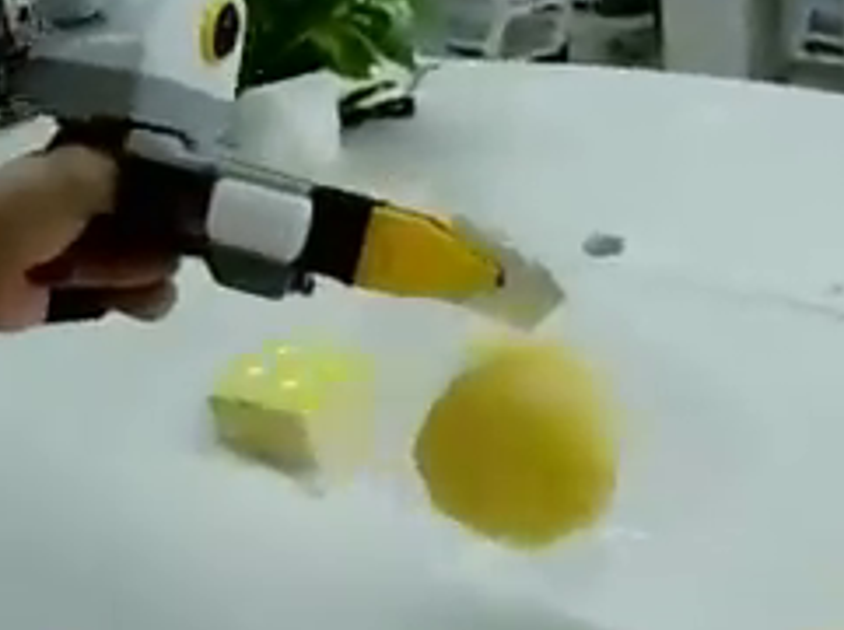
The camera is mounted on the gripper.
Bucketing x into two bins where bin 0 is the left half, which does the yellow silicone block at <295, 404> fall in, column 0 or column 1?
Answer:
column 0
If image x increased to the left instead, would the x of the yellow silicone block at <295, 404> minus the x of the round yellow block at <520, 439> be negative or positive?
Answer:
positive
